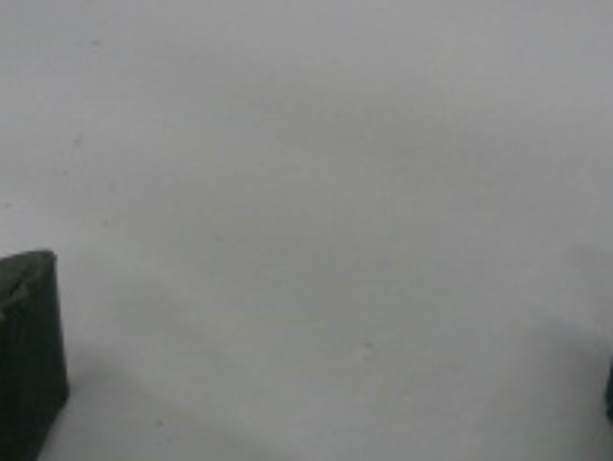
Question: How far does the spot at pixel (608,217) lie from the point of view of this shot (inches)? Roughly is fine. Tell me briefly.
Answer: The camera sees the spot at pixel (608,217) at a depth of 5 in.

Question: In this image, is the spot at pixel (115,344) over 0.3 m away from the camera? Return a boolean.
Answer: false

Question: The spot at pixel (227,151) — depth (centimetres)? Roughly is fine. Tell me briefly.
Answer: Along the camera's viewing axis, the spot at pixel (227,151) is 13 cm out.

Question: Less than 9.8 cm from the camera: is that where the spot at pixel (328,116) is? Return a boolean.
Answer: false

